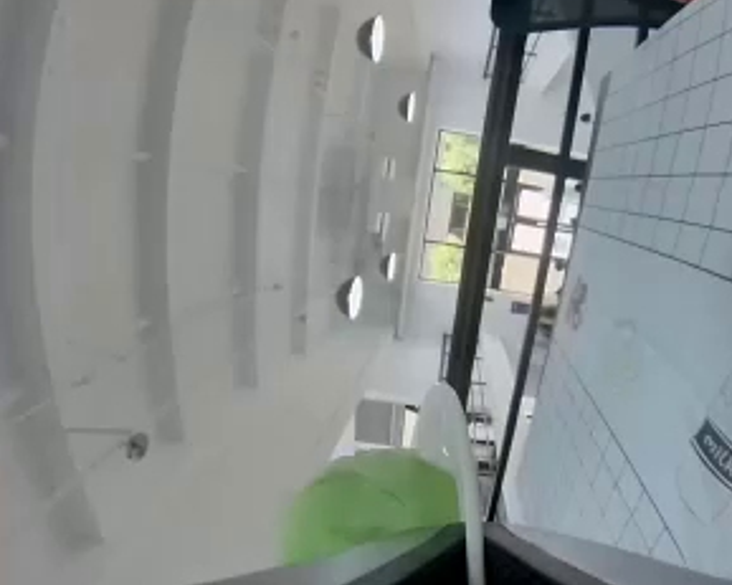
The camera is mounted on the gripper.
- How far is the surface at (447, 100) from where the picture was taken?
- 15.7 feet
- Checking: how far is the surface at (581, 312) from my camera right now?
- 2.4 feet
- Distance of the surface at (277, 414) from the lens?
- 12.6 feet
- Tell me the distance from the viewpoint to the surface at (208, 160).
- 10.3 feet
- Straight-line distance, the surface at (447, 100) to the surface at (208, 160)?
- 10.5 feet
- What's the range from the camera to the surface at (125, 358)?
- 8.5 feet
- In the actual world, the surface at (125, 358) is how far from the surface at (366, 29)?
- 10.6 feet
